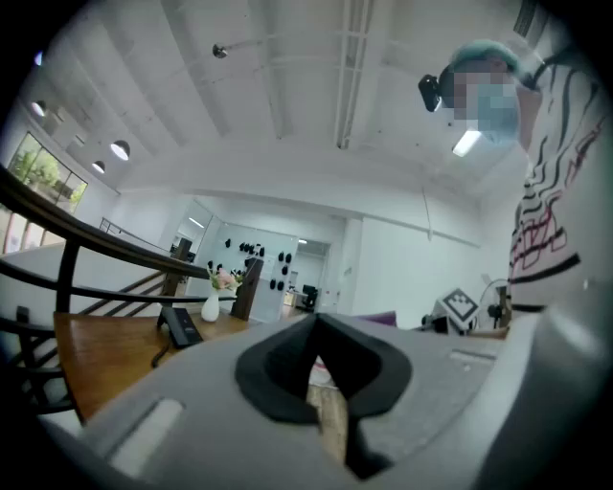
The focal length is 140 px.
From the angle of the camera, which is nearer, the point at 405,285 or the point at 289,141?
the point at 405,285

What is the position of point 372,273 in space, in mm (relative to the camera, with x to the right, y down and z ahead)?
(955, 460, 2211)

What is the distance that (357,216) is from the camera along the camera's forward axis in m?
2.586

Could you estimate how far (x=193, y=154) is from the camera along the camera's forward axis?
2672 millimetres

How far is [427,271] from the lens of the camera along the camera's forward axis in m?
2.240

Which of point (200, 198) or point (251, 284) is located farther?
point (200, 198)

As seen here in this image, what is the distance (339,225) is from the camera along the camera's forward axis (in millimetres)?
4528

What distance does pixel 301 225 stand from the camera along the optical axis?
438.2cm

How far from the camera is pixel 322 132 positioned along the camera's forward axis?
9.042 feet

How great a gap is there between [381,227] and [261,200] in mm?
2255

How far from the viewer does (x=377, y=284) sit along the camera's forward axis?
2.160m

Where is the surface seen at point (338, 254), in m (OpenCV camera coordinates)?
(0.764, 0.277, 4.234)

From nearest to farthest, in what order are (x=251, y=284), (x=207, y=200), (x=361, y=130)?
(x=251, y=284)
(x=361, y=130)
(x=207, y=200)

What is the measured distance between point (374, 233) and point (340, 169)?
1453 mm

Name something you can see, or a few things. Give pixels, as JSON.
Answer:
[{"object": "telephone", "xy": [180, 327]}]

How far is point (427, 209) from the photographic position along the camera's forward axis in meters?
2.557

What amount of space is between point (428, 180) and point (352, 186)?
2.153 metres

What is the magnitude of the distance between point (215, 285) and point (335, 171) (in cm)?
274.5
